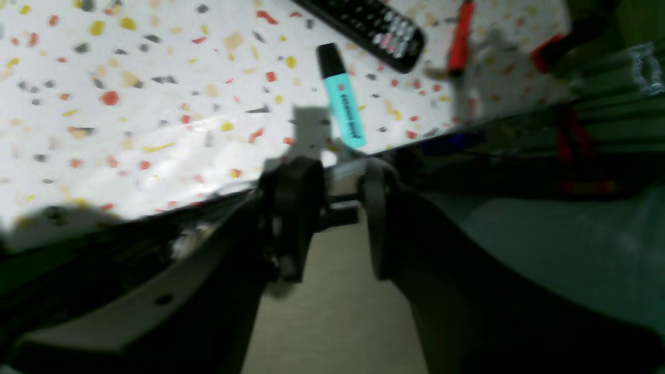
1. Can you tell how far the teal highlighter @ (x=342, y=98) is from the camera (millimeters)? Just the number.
287
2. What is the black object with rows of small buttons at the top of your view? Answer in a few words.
A remote control.
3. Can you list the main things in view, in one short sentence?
I can see a speckled white tabletop, a blue marker with a black cap, part of a black remote, some red and black items at the right, and my black gripper fingers.
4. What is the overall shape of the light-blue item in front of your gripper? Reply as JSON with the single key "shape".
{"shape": "long and thin"}
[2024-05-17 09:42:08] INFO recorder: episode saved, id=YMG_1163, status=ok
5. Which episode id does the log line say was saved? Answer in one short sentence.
The saved episode id is YMG_1163.
